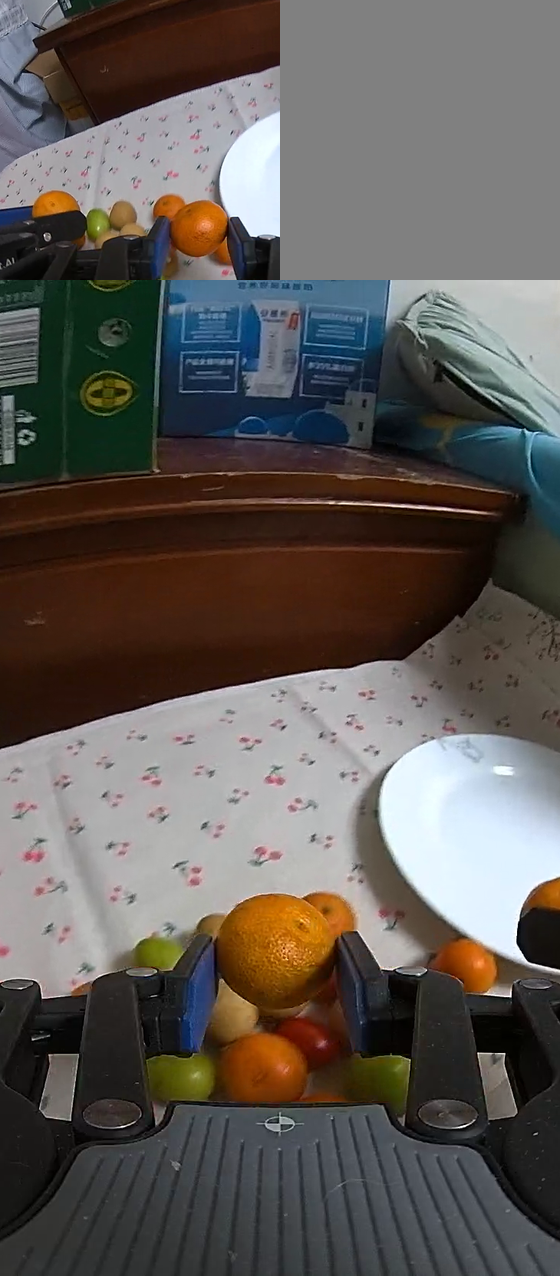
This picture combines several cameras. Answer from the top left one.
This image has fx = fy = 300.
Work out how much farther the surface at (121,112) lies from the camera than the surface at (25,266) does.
approx. 45.9 centimeters
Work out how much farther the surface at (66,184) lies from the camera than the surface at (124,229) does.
approx. 13.7 centimeters
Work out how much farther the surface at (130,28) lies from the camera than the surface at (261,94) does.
approx. 5.9 centimeters
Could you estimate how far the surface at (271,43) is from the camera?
approx. 40.4 centimeters
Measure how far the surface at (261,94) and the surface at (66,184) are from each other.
approx. 28.8 centimeters
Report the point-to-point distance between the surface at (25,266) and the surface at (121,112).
approx. 46.7 centimeters
